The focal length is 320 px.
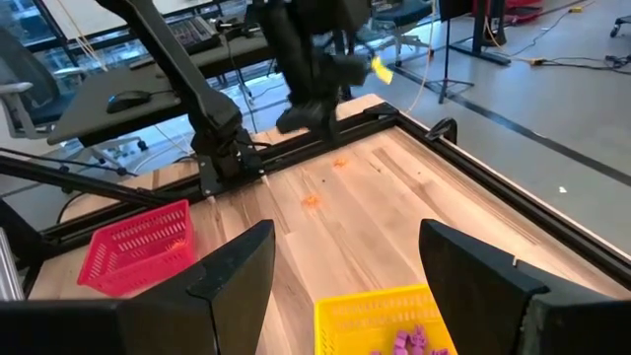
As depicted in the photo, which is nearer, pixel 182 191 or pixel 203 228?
pixel 203 228

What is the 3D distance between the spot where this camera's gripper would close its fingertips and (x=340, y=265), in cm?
35.1

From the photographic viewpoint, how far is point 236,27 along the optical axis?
3.374ft

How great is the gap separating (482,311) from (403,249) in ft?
1.278

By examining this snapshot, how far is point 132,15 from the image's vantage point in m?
0.449

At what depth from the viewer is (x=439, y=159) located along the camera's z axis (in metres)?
0.587

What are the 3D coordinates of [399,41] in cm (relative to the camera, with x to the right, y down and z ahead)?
(81.9, -141.4, 332.4)

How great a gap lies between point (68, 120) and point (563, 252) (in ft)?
3.955

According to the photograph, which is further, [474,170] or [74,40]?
[74,40]

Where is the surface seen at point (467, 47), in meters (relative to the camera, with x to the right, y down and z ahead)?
(1.491, -1.317, 3.228)

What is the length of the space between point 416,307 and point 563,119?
2.297 m

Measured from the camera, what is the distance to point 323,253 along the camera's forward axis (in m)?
0.465

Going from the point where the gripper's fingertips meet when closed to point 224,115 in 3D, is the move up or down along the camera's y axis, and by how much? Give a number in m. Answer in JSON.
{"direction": "up", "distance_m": 0.125}

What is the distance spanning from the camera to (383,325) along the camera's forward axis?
1.174 ft

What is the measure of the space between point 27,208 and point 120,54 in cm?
138.7

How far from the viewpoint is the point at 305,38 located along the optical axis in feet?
1.255

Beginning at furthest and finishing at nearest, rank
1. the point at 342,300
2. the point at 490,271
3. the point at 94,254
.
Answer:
the point at 94,254, the point at 342,300, the point at 490,271

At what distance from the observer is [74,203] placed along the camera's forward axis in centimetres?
68.4

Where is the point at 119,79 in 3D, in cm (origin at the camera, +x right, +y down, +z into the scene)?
(-74.5, -36.1, 116.7)

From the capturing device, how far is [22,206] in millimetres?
2228

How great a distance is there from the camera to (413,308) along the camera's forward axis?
34.7 centimetres

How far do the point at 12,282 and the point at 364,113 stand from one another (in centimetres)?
70.0

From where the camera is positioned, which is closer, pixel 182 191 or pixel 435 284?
pixel 435 284

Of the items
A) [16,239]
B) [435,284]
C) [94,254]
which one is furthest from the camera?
[16,239]

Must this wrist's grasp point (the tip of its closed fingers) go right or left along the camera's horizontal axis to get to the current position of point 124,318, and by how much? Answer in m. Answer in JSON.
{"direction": "left", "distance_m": 0.033}

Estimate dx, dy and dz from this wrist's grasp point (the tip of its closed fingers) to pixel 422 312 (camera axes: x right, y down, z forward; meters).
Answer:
(0.101, 0.130, 0.241)
